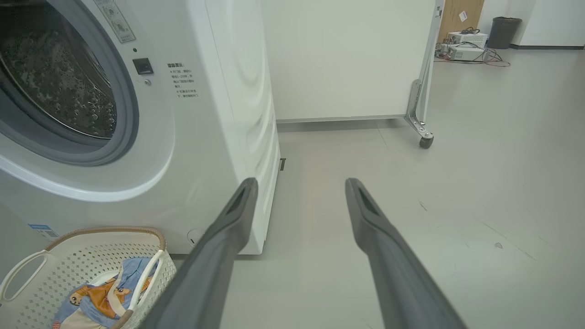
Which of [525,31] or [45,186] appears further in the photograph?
[525,31]

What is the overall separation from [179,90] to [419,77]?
2.997 feet

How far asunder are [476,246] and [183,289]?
694 mm

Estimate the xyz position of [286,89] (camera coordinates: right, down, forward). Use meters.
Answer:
(-0.013, -0.372, 0.915)

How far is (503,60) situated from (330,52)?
2062mm

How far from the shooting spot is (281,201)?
72.2cm

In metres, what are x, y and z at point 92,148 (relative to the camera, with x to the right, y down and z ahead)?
(-0.363, -0.059, 0.405)

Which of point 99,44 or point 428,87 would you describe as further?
point 428,87

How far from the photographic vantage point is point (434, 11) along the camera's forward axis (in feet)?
2.398

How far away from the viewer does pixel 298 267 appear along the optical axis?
534mm

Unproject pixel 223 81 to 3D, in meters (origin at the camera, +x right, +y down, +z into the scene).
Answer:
(-0.099, -0.148, 0.334)

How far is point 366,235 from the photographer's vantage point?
0.092 m

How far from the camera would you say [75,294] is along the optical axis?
0.462 meters

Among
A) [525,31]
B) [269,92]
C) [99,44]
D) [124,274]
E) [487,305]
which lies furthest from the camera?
[525,31]

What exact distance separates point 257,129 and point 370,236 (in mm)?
490

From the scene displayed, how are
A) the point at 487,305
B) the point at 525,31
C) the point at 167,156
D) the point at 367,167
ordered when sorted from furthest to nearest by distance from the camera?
the point at 525,31 > the point at 367,167 > the point at 487,305 > the point at 167,156

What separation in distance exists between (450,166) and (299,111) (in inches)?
24.44

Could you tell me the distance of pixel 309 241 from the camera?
0.590m

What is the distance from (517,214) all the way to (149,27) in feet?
2.983

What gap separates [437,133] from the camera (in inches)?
38.31

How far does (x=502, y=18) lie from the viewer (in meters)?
1.919

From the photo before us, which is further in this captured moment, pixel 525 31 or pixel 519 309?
pixel 525 31

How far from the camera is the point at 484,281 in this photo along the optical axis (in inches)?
18.22
